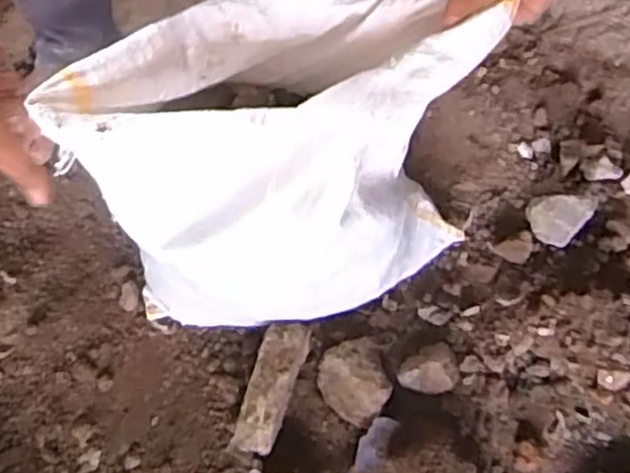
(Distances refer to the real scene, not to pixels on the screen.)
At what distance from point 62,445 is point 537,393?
21.30 inches

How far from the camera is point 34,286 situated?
85.5cm

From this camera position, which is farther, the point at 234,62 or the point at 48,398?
the point at 48,398

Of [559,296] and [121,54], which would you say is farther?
[559,296]

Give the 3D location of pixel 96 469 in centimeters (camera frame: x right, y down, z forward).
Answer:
(-25.6, 27.1, 82.2)

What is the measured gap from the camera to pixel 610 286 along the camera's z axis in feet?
2.803

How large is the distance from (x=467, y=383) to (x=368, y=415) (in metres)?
0.120

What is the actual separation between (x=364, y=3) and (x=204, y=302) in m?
0.375

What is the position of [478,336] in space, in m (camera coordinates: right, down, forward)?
(0.180, 0.110, 0.855)

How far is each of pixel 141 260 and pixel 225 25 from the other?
0.387m

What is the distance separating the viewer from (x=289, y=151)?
1.902 ft

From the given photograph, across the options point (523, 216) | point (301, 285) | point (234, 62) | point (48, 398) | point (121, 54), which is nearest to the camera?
point (121, 54)

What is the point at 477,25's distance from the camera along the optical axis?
50.0 cm

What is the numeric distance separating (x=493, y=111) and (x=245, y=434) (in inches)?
20.48

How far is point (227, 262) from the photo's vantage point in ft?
2.242

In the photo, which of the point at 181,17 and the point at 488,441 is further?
the point at 488,441

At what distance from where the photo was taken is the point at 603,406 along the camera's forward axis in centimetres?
84.7

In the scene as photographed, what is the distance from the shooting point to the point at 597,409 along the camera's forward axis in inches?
33.40

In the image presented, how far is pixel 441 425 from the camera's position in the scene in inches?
31.47

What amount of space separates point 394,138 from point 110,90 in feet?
0.835

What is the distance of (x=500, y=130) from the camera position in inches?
37.53

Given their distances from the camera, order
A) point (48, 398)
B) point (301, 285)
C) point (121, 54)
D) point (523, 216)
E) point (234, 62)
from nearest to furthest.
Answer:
point (121, 54)
point (234, 62)
point (301, 285)
point (48, 398)
point (523, 216)

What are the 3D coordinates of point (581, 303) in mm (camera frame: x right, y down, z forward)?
(288, 69, 846)
